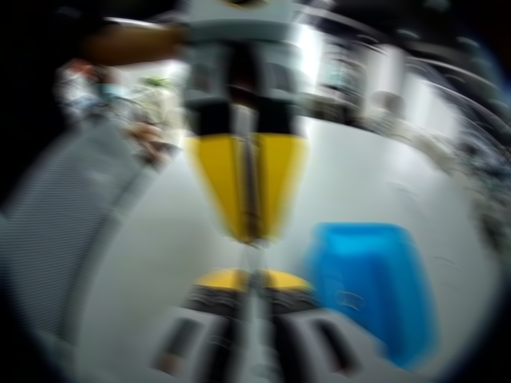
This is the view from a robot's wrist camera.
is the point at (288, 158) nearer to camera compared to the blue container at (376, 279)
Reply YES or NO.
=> YES.
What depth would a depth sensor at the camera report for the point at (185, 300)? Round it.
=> 0.13 m.
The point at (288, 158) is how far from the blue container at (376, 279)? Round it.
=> 0.20 m.
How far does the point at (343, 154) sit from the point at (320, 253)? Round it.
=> 0.35 m.
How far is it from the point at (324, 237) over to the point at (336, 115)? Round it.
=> 2.37 m.
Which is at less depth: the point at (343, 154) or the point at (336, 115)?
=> The point at (343, 154).
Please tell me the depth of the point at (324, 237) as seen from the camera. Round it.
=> 0.14 m.
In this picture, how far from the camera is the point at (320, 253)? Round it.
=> 0.15 m.
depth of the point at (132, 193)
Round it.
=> 0.26 m.
